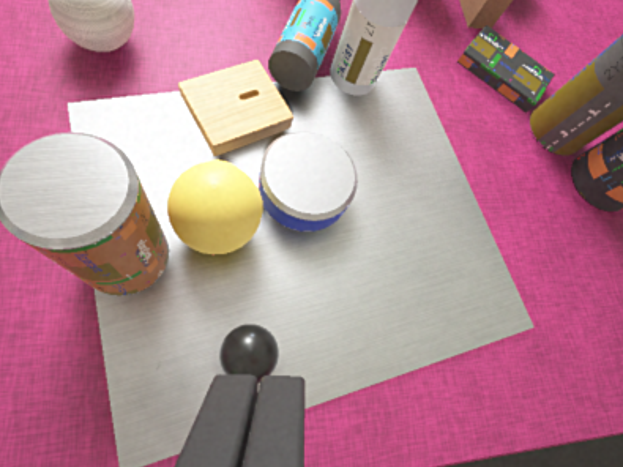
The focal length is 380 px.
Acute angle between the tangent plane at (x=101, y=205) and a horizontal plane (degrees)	0
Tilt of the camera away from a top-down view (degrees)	24
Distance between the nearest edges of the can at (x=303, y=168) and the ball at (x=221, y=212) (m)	0.007
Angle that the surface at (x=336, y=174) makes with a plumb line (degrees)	90
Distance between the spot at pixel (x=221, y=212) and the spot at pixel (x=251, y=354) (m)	0.098
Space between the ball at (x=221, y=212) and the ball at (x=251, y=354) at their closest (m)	0.055
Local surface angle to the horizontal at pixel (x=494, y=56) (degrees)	0
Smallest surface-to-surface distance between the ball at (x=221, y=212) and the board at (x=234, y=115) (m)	0.034
